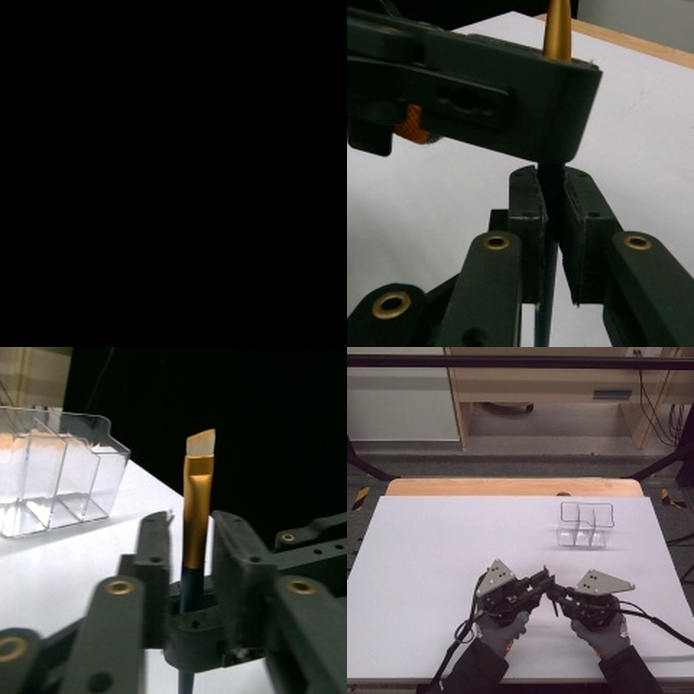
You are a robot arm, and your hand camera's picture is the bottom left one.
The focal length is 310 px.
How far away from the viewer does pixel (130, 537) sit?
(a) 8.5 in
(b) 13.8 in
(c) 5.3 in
(b)
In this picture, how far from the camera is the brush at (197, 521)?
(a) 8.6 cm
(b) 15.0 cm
(a)
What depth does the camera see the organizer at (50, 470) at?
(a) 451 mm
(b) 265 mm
(b)
